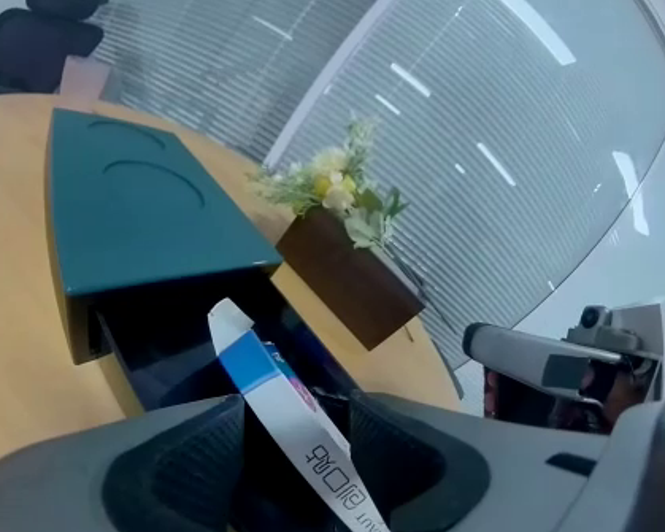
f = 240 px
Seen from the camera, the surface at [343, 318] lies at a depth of 12.4in.
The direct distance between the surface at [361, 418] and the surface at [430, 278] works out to 31.1in.
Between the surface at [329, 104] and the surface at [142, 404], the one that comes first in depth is the surface at [142, 404].
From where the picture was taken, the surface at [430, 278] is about 31.6in away.
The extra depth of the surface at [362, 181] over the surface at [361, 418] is 9.3in.
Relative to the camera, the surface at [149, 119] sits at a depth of 15.5in.
